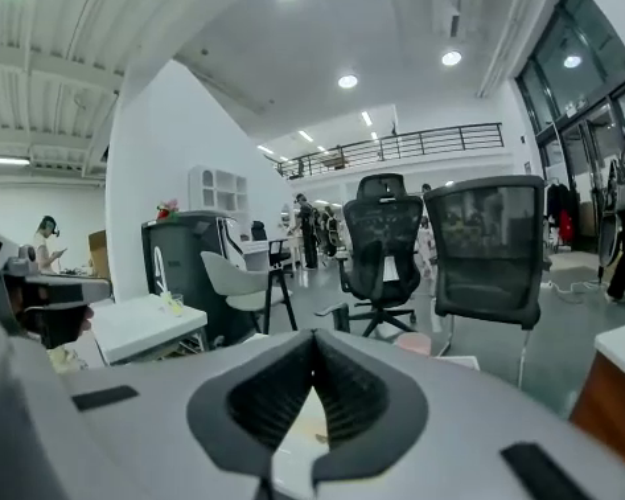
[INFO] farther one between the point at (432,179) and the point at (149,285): The point at (432,179)
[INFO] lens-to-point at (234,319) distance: 5.1 feet
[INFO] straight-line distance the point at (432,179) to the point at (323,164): 12.3 feet
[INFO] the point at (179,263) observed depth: 4.1 feet
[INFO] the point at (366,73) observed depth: 15.2 feet
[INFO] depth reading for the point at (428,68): 13.2 feet
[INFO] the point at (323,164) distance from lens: 22.2 feet
